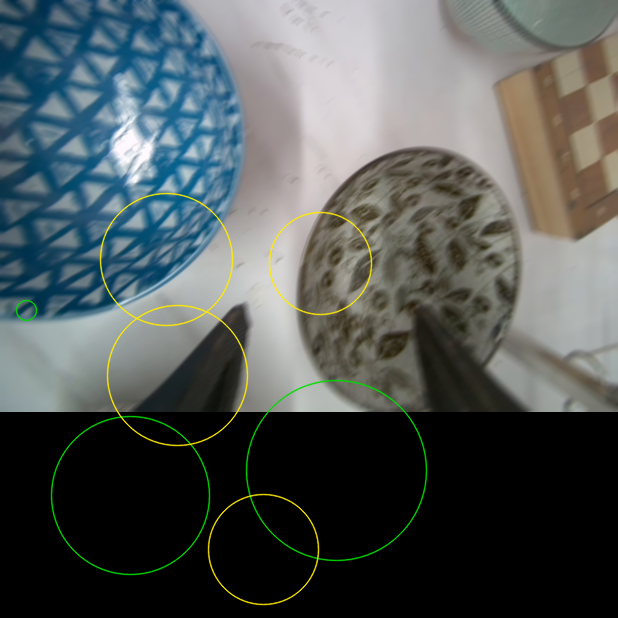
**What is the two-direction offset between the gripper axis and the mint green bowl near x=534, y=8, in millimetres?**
About 144 mm right and 109 mm up.

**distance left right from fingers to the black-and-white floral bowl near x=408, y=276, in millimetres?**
Just about 57 mm right.

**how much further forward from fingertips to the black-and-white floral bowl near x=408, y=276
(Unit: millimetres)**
Approx. 60 mm.

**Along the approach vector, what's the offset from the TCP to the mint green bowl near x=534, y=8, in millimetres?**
Around 136 mm to go.

